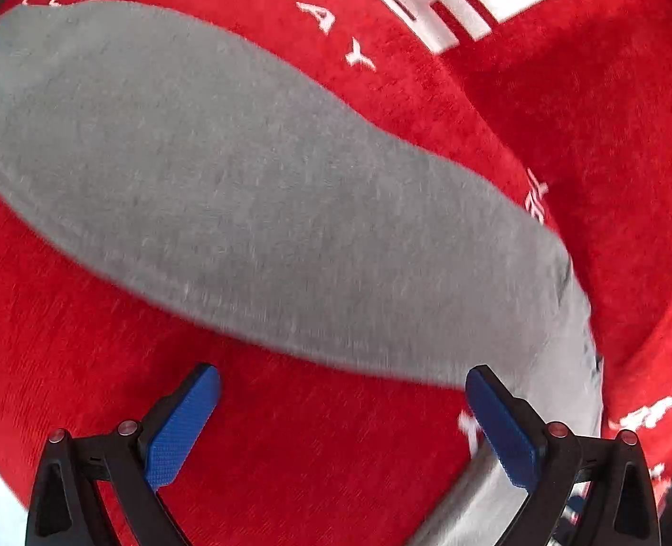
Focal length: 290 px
Of point 443,97 and point 366,119, nearest the camera position is point 366,119.
Going straight from point 159,378 to point 443,97 covers 228 millimetres.
The scene depth at point 205,203 is 93 millimetres.
Looking at point 265,240 and point 159,378, the one further back is point 265,240.
Point 326,236 and point 265,240 are 25 millimetres apart.
A straight line from point 205,203 to point 366,119 would be 91 millimetres long.
In camera coordinates, point 326,236 has a depth of 115 millimetres.
The distance between the lens and point 274,343 is 100 millimetres.
